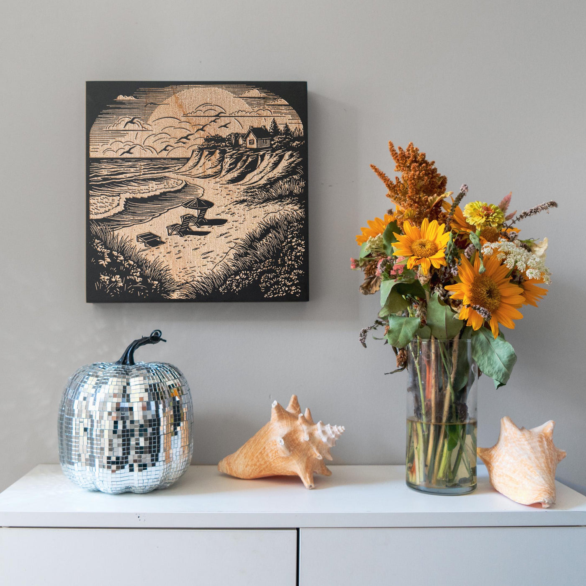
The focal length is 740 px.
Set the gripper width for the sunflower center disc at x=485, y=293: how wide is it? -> About 0.039 metres.
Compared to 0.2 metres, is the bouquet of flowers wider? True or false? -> True.
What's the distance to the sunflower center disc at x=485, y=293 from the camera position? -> I'd estimate 0.944 metres.
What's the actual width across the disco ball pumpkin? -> 0.188 metres or so.
